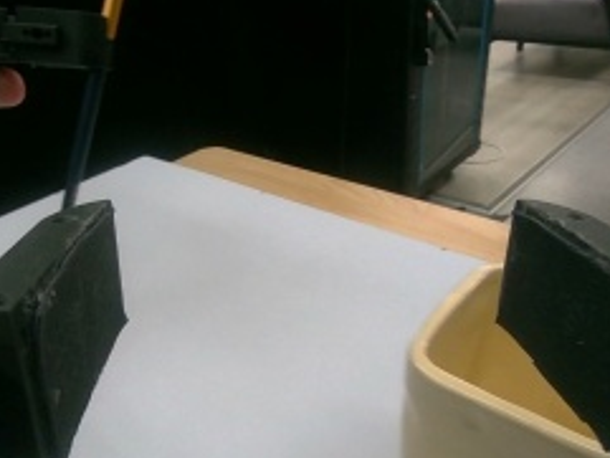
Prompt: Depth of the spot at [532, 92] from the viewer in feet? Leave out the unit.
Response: 10.0

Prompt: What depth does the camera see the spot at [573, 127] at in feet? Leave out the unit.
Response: 8.4

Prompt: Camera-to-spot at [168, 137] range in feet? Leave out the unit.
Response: 4.6

